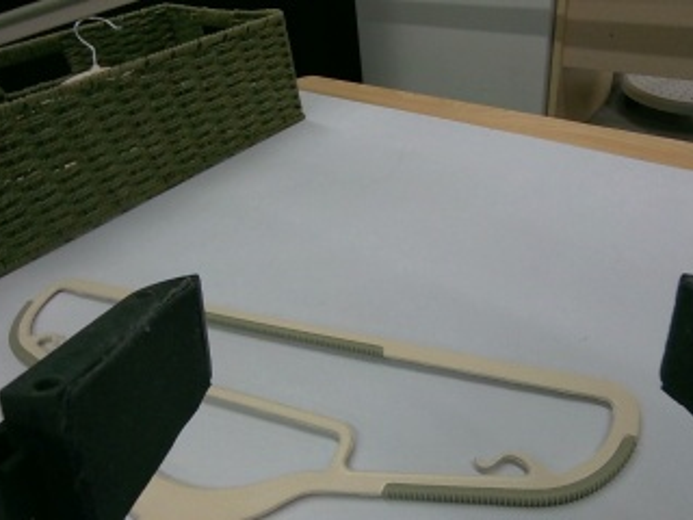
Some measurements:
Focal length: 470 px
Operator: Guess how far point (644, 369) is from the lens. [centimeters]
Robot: 23.2 cm.
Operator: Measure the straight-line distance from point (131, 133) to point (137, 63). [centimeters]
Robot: 6.0 cm.
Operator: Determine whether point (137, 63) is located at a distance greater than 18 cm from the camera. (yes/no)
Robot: Yes.
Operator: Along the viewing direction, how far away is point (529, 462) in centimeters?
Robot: 20.6 cm.
